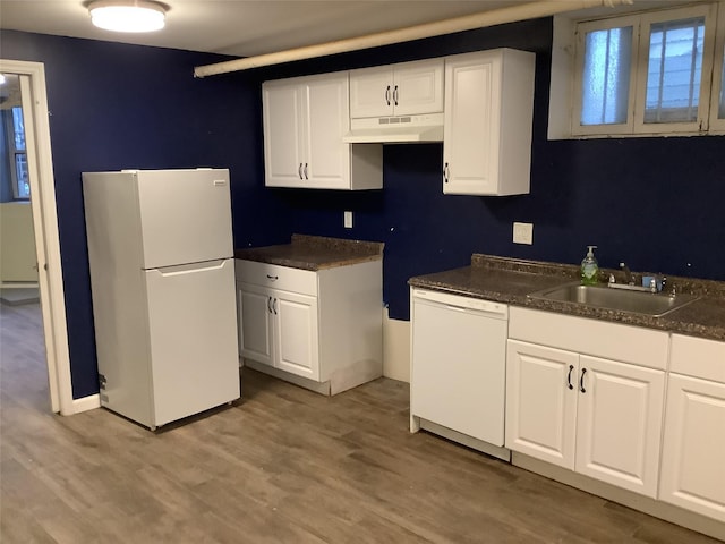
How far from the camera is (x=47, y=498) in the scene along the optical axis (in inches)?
115

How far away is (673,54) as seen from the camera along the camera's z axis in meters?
3.01

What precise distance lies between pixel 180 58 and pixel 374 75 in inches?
53.7

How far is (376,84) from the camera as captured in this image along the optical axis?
3.77m

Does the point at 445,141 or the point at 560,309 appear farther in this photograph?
the point at 445,141

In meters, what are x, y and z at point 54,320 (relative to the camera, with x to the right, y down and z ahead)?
(-1.85, 0.29, 3.76)

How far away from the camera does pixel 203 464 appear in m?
3.24

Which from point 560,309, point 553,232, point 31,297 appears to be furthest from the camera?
point 31,297

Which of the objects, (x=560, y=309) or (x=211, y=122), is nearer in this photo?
(x=560, y=309)

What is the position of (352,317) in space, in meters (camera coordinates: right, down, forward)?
(-0.06, 0.31, 4.20)

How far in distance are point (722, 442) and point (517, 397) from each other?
883 mm

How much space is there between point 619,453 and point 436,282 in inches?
46.0

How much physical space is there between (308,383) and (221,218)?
4.22ft

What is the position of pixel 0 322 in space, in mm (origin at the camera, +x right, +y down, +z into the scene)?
(-3482, 485, 6016)

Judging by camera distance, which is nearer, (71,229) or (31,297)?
(71,229)

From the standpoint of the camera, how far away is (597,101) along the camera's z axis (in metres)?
3.30

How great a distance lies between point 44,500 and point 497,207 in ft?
9.15

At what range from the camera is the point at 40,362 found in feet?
16.0

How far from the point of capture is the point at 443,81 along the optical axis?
11.3 ft

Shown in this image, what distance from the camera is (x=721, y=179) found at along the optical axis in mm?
2822

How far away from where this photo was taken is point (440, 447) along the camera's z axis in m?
3.39

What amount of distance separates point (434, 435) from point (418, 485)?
0.55 metres

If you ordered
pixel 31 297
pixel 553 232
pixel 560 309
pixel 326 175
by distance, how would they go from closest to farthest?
pixel 560 309, pixel 553 232, pixel 326 175, pixel 31 297
